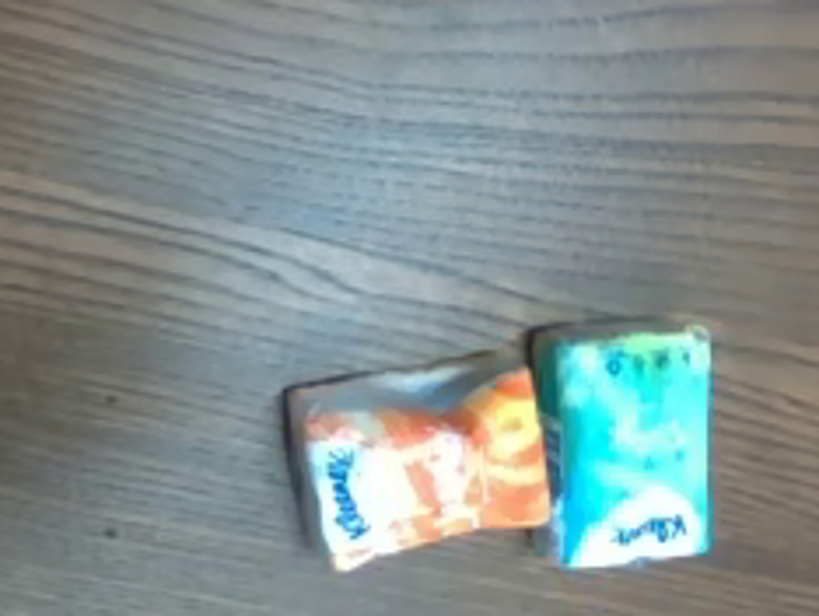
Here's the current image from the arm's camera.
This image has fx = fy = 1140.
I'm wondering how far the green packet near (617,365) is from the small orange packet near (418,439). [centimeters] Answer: 6.6
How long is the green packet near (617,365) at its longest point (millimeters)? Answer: 76
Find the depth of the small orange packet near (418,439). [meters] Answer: 0.341
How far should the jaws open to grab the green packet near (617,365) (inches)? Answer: 2.0
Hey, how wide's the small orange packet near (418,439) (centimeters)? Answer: 7.5
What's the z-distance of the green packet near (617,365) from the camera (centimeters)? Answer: 34.9
